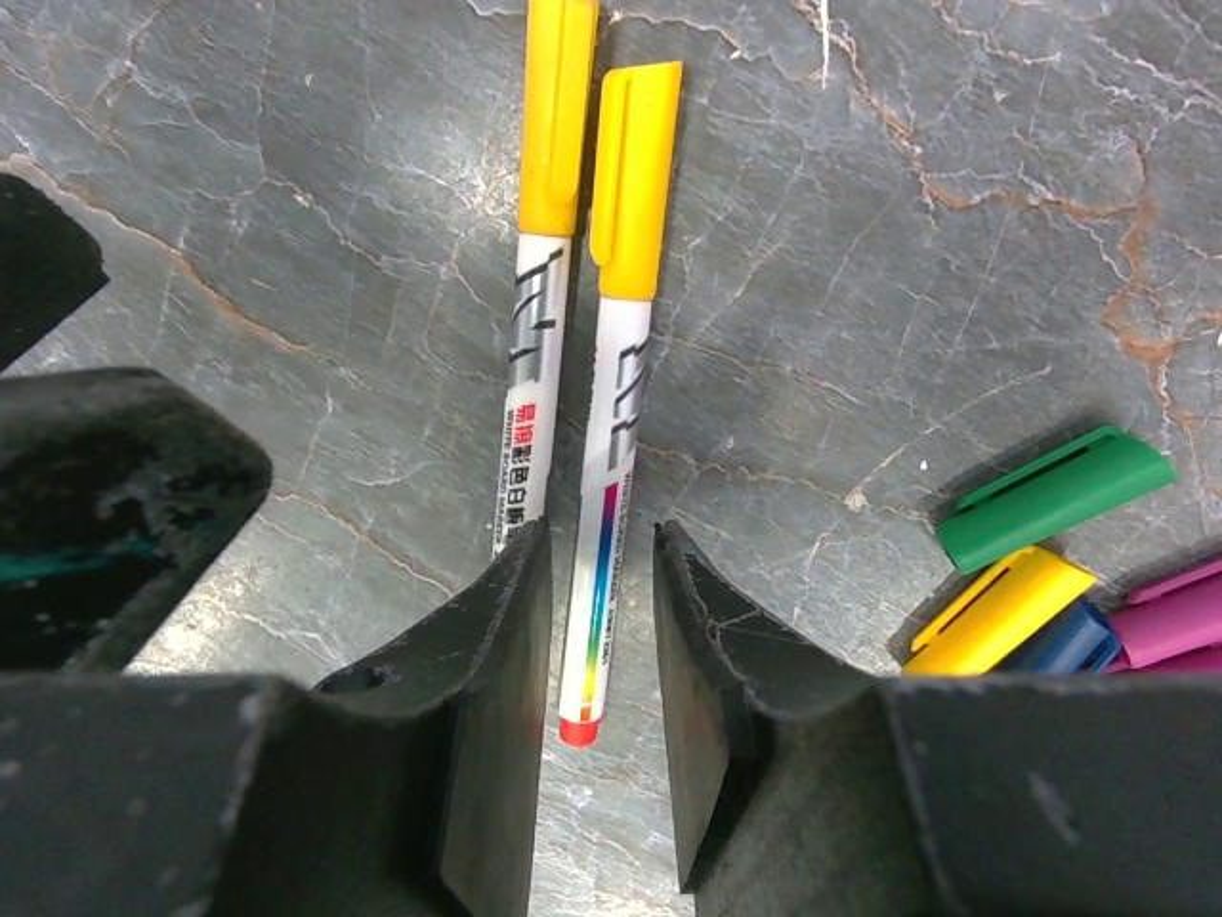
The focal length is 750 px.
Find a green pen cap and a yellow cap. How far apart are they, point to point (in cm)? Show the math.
Green pen cap: at (1104, 469), depth ≈ 13.8 cm
Yellow cap: at (638, 115), depth ≈ 12.6 cm
Offset in the image plane ≈ 10.6 cm
Depth offset = 13.8 - 12.6 = 1.2 cm
Straight-line distance = √(offset in the image plane² + depth offset²) = √(10.6² + 1.2²) = 10.7 cm
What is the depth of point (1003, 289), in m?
0.139
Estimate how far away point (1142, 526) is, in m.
0.150
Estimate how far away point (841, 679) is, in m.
0.075
